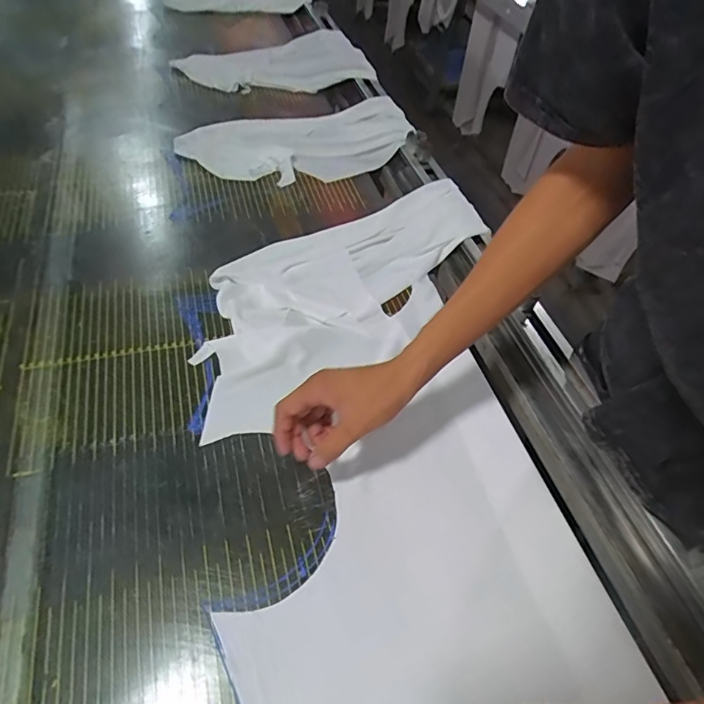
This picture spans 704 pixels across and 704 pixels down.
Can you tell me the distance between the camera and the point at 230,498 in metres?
0.508

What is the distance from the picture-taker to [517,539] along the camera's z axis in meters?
0.499

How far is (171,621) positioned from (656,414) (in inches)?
17.97

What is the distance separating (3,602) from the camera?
43.2 cm

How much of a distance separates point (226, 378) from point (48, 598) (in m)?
0.268

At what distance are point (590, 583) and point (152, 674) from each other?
0.394m

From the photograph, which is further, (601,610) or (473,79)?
(473,79)

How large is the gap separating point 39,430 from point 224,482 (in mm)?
212

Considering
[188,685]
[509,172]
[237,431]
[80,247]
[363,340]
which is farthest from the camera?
[509,172]

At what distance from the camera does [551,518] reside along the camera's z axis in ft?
1.667

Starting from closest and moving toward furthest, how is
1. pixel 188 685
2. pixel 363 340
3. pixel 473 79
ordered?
pixel 188 685, pixel 363 340, pixel 473 79

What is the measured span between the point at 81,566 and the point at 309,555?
8.15 inches

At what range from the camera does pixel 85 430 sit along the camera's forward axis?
53.8cm

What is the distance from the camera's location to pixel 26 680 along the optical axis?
399mm

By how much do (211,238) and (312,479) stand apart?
431 mm

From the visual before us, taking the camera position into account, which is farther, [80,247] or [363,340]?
[80,247]

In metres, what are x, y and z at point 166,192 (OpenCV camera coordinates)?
(-0.323, -0.278, 0.865)

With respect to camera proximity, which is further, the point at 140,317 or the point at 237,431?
the point at 140,317

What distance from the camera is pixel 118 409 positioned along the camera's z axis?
0.562 meters

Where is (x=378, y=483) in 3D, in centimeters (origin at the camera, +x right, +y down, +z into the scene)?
(2.8, 13.9, 52.3)

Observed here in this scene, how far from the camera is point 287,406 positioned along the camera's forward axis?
1.574 ft

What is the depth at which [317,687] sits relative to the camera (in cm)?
41.0

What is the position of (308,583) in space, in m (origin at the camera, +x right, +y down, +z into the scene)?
(-0.040, 0.213, 0.457)
